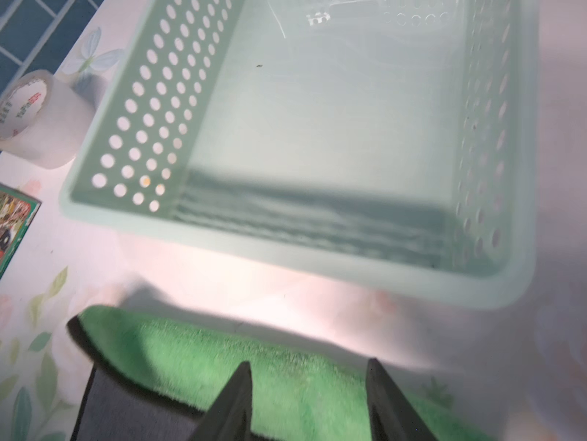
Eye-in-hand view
- How far from the camera would you say the spot at pixel <54, 115> is?
[A] 64 cm
[B] 28 cm
[C] 96 cm
[D] 42 cm
- B
- Where along the depth axis is the spot at pixel <498, 163>, counting from the camera?
[A] 11 cm
[B] 6 cm
- A
- How far apart are the spot at pixel <54, 115> and the spot at pixel <112, 302> in real space, point to point?
[A] 9 cm
[B] 21 cm
[C] 45 cm
- B
- Compare the depth of the spot at pixel <347, 233> and the spot at pixel <9, 187>. Which is farther?
[A] the spot at pixel <9, 187>
[B] the spot at pixel <347, 233>
- A
- Tell me if the spot at pixel <521, 424> is farther away than the spot at pixel <58, 272>.
[A] Yes
[B] No
- B
- please estimate depth for the spot at pixel <112, 302>
[A] 44 cm
[B] 23 cm
[C] 82 cm
[D] 13 cm
- B
